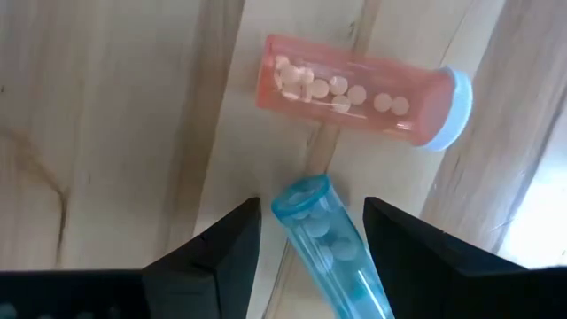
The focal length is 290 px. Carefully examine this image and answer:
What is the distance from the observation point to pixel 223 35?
93 millimetres

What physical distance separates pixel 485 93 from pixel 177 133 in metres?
0.115

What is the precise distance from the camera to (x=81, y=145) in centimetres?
9.7

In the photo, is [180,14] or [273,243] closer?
[180,14]

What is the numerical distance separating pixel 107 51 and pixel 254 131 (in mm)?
53

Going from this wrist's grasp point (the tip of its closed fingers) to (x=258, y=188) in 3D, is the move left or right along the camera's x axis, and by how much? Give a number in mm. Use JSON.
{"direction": "left", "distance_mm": 22}

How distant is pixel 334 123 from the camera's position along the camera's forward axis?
10.5 cm

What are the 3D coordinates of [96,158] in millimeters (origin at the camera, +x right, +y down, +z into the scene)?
(-67, 0, 99)

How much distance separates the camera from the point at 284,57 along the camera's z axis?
0.096 m

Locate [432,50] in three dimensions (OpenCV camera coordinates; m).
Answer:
(0.051, -0.039, 0.102)

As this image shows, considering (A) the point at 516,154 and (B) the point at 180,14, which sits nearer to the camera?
(B) the point at 180,14

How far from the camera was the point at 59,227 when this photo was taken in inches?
4.07

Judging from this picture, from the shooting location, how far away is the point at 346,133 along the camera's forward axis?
0.349ft

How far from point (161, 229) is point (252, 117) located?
0.055 metres

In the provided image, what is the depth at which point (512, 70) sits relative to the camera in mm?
107

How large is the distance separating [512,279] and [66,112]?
0.124 m

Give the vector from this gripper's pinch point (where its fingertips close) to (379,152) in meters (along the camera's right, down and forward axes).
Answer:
(0.024, -0.021, 0.001)

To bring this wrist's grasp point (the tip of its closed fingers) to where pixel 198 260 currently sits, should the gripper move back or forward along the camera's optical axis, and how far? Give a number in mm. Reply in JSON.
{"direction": "back", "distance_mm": 48}

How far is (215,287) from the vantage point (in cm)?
5.8

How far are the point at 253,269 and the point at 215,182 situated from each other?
1.33 inches

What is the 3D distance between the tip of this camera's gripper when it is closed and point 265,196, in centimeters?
2.0

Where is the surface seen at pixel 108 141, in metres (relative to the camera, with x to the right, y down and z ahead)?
(-0.062, -0.006, 0.098)

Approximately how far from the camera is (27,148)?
95mm

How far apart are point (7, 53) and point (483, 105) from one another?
16.4 cm
